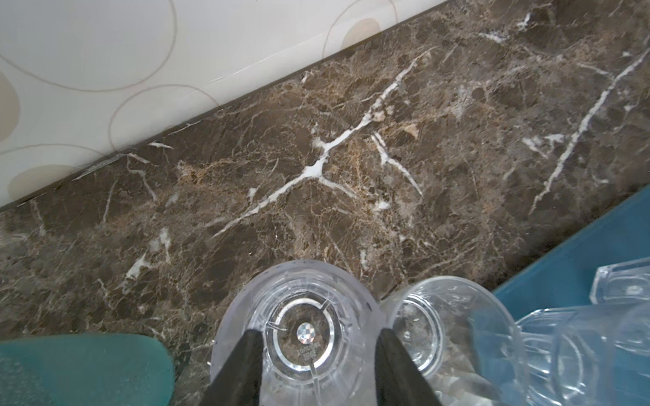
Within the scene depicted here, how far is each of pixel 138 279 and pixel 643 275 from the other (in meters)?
0.391

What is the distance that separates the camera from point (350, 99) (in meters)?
0.275

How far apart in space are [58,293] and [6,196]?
96 millimetres

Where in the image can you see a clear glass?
[303,325]

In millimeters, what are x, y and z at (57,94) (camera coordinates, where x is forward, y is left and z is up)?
(191, 192, 73)

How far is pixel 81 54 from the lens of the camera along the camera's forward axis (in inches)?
7.06

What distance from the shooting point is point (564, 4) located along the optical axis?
0.331m

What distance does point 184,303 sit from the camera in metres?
0.217

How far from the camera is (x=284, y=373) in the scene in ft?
0.687

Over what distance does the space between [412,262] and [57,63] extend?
0.952ft

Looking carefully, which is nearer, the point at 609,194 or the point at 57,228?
the point at 57,228

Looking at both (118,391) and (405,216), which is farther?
(405,216)

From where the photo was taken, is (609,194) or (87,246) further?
(609,194)

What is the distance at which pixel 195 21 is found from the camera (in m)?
0.202

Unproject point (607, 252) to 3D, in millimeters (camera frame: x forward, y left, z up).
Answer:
(246, -241, -38)

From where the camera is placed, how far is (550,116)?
0.938ft

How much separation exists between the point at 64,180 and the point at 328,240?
23.1 centimetres

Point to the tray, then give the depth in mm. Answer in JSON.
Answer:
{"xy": [561, 269], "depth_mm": 240}

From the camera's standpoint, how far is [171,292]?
218 millimetres
